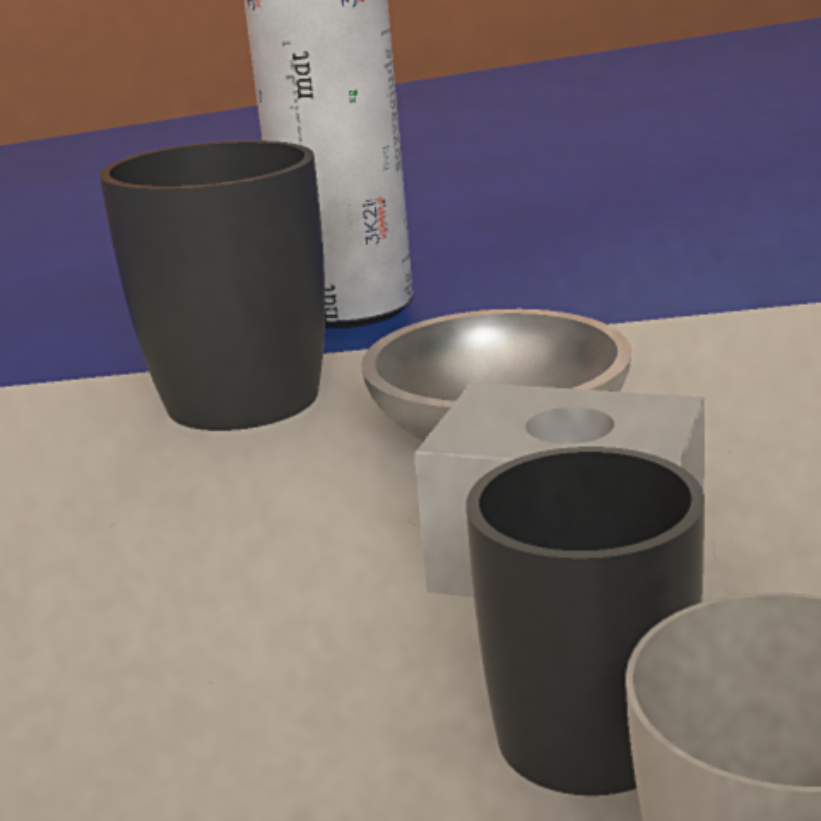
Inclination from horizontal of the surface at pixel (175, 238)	89°
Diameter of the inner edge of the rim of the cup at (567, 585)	4.1 centimeters
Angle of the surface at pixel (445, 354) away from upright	33°
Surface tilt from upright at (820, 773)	9°
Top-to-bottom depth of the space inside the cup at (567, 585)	4.8 centimeters
